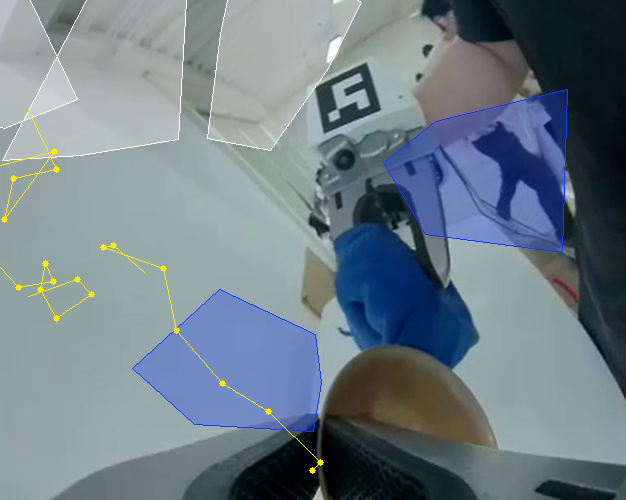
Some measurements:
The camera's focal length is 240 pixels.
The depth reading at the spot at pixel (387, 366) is 0.127 m.
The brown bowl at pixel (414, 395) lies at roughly 0.122 m from the camera.
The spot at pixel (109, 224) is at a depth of 0.542 m.
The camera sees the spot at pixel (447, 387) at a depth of 0.120 m.
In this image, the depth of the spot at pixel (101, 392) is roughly 0.299 m.
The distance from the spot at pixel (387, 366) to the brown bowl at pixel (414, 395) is 0.027 m.
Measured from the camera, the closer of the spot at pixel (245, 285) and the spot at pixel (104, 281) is the spot at pixel (104, 281).
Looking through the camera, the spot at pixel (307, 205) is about 3.519 m away.
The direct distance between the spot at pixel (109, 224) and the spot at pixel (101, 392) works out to 0.433 m.
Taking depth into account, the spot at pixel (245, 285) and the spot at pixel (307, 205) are 2.768 m apart.
